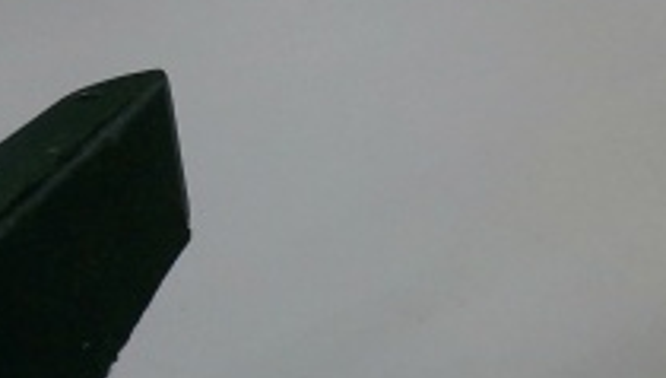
Please report the distance between the lens and the spot at pixel (201,290). Report lengths in centimetres.
=> 24.6 centimeters
Please tell me whether the spot at pixel (626,176) or the spot at pixel (147,214) is farther from the camera.
=> The spot at pixel (626,176)
With the spot at pixel (474,373) as zero, what's the depth of the spot at pixel (410,211) in centimetres?
=> 5.1 centimeters
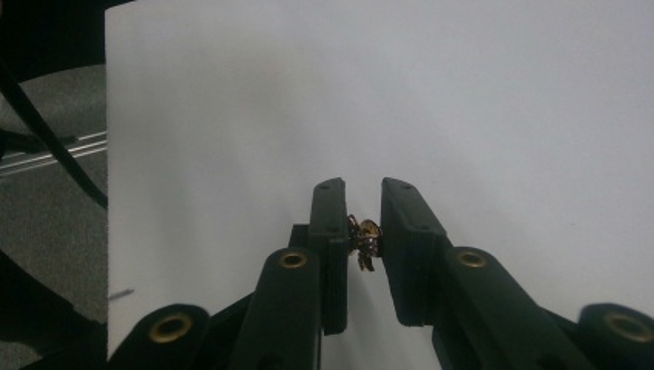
Please report the distance between the lens and the spot at pixel (420,278). Report lengths in centimetres.
=> 7.5 centimeters
Please tell me whether the spot at pixel (477,221) or the spot at pixel (488,136) is farther from the camera.
=> The spot at pixel (488,136)
With the spot at pixel (340,93) as zero, what's the depth of the spot at pixel (19,151) in centimetres?
=> 88.5 centimeters
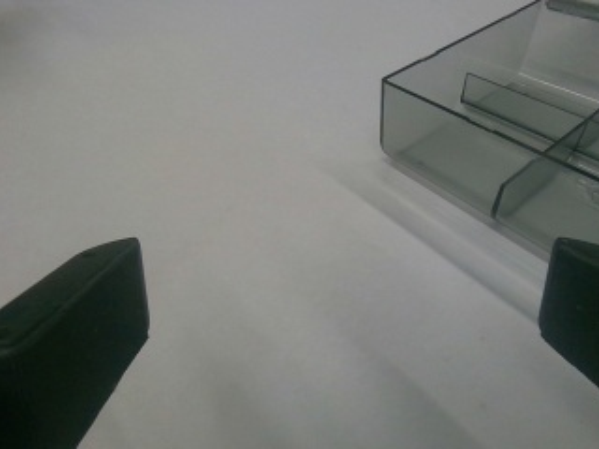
Please report the distance between the lens and the spot at pixel (98,32). Report lengths in centimetres.
=> 35.1 centimeters
Please tell me whether the spot at pixel (47,345) or the spot at pixel (206,210) is farther from the camera.
=> The spot at pixel (206,210)
